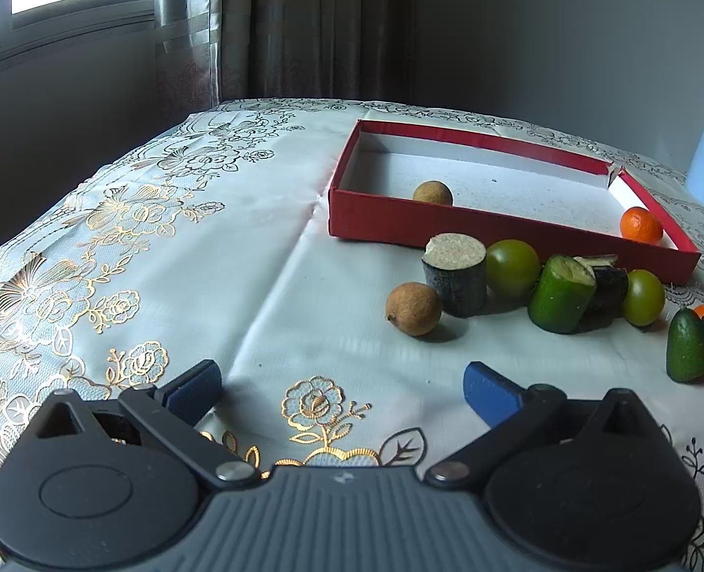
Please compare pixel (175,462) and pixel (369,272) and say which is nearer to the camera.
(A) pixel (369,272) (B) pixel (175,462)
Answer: B
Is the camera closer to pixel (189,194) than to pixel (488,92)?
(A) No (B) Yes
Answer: B
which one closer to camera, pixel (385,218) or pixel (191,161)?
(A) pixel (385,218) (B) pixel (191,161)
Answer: A
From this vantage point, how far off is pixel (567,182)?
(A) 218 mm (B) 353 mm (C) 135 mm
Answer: B
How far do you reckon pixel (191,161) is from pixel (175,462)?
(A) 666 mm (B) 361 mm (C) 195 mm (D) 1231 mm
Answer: B
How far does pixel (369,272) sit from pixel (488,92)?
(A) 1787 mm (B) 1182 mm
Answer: B
